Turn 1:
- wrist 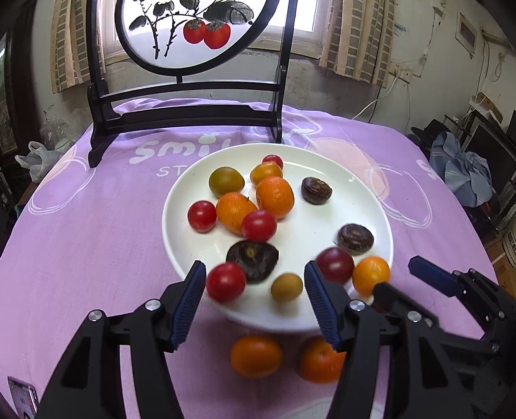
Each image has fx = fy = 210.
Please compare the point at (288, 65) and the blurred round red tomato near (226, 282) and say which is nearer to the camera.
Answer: The blurred round red tomato near (226, 282).
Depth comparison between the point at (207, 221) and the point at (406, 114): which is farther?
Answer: The point at (406, 114).
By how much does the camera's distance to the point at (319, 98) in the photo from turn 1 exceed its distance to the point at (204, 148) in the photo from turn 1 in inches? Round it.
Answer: 23in.
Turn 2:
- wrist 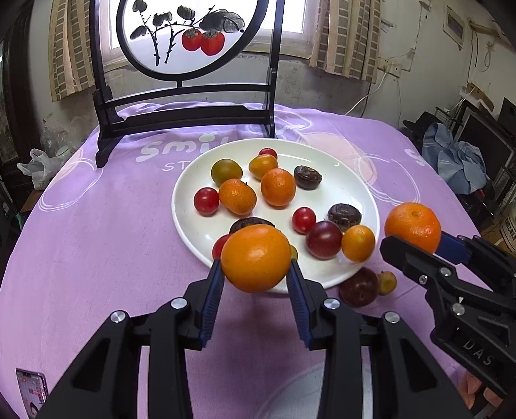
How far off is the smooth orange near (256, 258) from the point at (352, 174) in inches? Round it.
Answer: 10in.
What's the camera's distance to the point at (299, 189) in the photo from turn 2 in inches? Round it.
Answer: 12in.
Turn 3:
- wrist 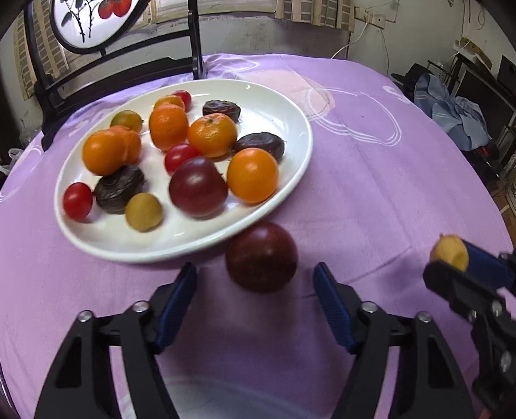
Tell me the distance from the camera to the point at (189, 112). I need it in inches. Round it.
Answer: 9in.
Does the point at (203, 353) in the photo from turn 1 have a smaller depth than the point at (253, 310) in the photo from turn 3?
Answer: No.
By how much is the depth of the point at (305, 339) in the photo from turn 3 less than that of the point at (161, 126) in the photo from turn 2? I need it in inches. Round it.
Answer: 10in.
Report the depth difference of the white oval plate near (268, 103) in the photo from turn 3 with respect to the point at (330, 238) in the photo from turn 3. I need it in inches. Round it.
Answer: 3in.
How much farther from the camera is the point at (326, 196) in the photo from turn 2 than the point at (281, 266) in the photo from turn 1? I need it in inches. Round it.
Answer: 3in.
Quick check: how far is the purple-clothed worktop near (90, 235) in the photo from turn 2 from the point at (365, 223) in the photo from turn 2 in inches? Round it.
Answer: 14in.
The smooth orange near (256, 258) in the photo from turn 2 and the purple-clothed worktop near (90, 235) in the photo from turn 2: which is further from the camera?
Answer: The purple-clothed worktop.
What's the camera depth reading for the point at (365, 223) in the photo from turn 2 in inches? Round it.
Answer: 9in.
